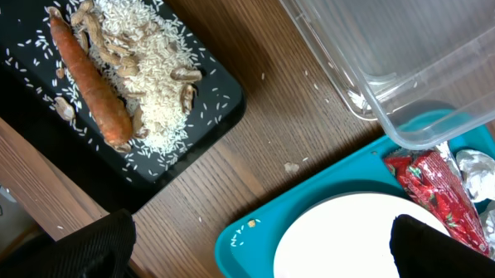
1. From the camera's view, which way should the carrot not be slid if it is meant to get closer to the red shiny wrapper sideways: left or right?
left
2. Which way would a fan aimed from the red shiny wrapper at the carrot push the air, right or left as seen by the camera?
left
3. With y measured upward from the image's bottom edge, which of the red shiny wrapper or the carrot comes first when sorting by y descending?
the carrot
